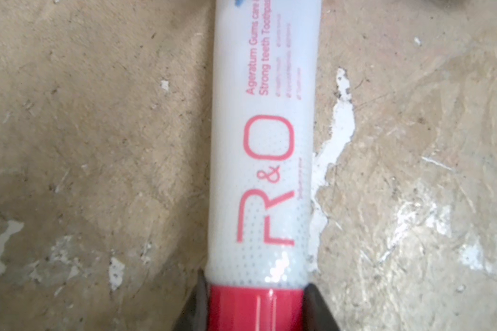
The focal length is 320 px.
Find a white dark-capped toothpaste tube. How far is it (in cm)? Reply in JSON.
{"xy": [266, 34], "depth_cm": 10.7}
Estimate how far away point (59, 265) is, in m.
0.11
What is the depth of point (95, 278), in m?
0.11
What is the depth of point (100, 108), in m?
0.12
